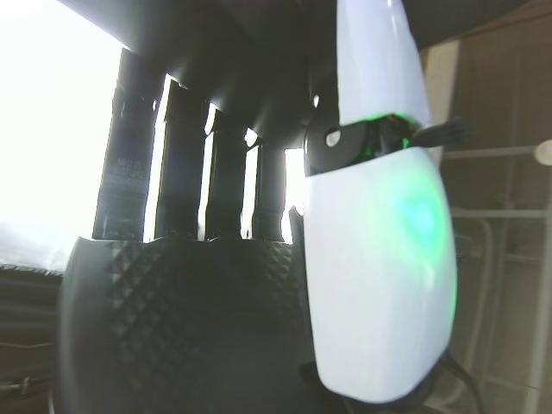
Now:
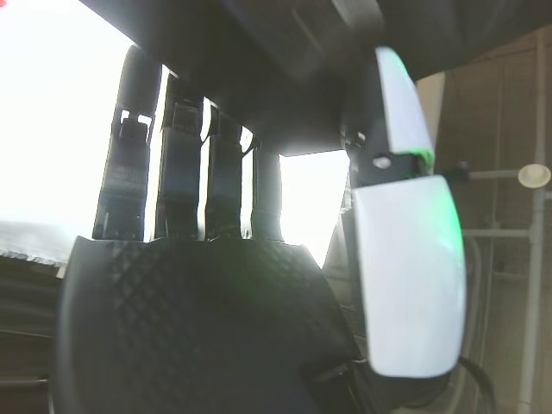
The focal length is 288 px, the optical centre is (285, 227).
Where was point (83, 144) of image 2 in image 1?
[26, 125]
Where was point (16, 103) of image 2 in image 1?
out of view
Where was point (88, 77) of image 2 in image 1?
[25, 43]
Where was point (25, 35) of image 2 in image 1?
out of view
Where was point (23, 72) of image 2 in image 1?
out of view
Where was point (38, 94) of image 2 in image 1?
out of view
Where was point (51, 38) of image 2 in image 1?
out of view
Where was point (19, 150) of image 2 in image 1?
out of view
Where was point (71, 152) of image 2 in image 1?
[11, 134]
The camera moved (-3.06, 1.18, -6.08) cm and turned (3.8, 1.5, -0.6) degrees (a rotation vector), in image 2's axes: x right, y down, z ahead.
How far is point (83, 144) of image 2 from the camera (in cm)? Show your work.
In image 1: (26, 125)
Lens distortion: too large to triangulate
Depth by eye ≈ 36.5 cm
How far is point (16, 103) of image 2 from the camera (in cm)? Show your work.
In image 1: out of view, so can't triangulate
Depth by eye ≈ 30.8 cm
